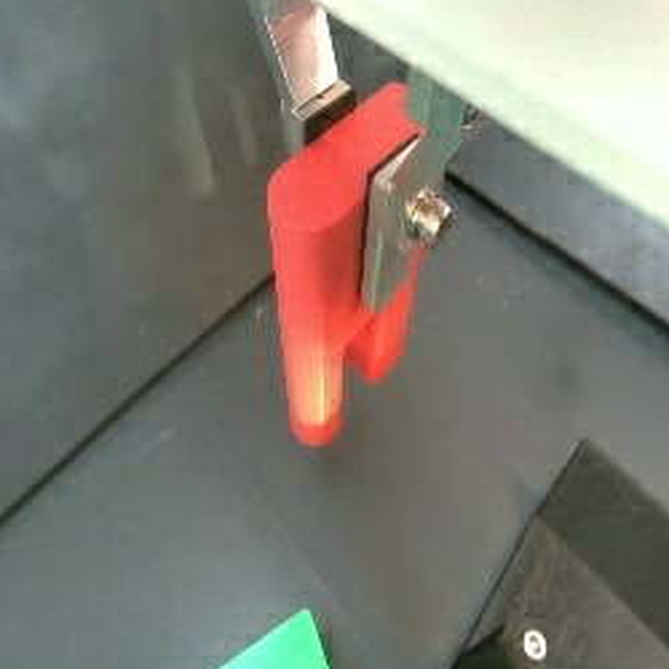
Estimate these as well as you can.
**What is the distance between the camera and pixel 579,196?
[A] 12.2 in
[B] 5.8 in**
A

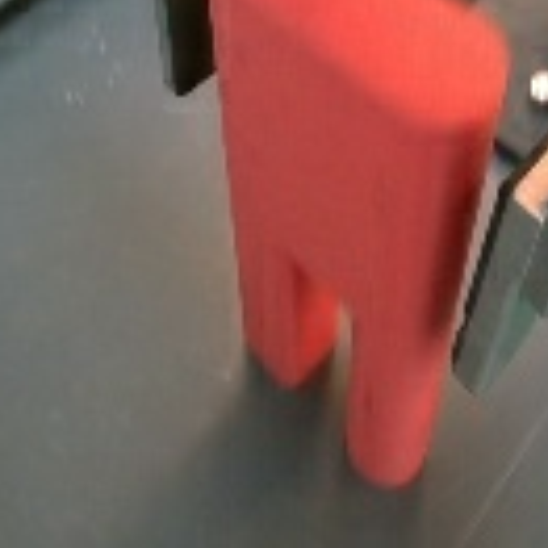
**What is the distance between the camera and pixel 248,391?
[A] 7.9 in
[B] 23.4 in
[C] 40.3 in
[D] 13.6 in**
A

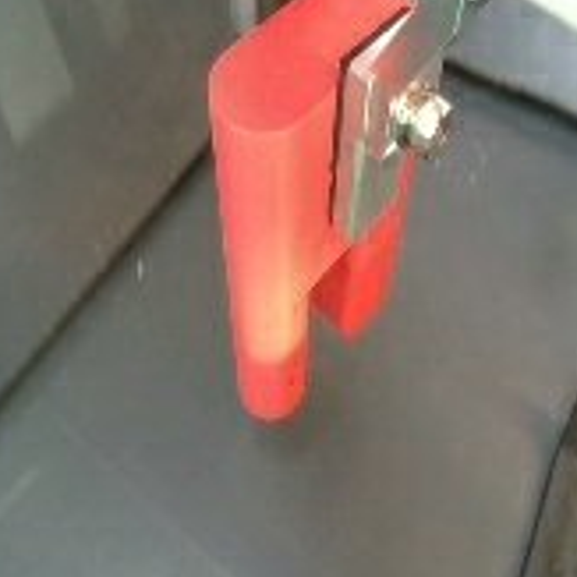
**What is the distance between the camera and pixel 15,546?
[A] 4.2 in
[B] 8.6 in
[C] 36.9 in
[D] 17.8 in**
B

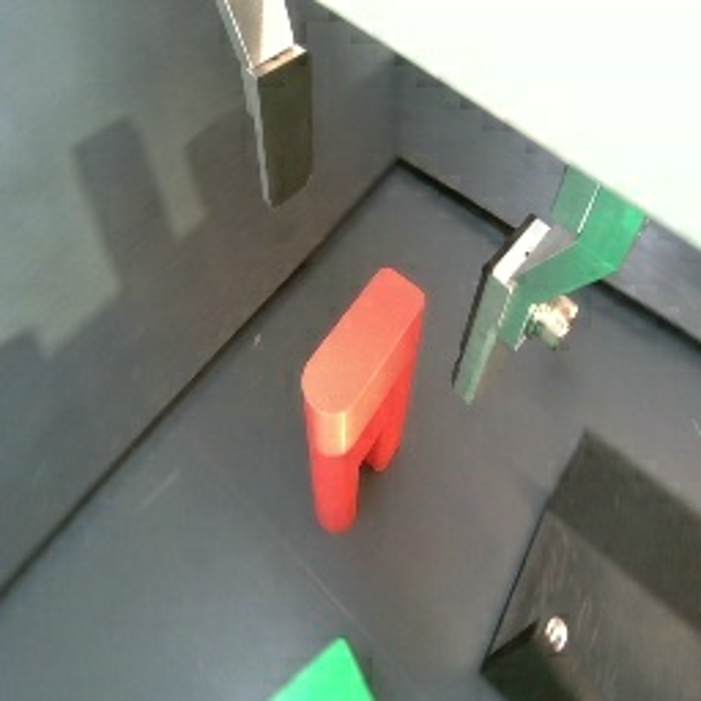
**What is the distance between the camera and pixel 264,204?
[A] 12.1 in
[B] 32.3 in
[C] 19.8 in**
A

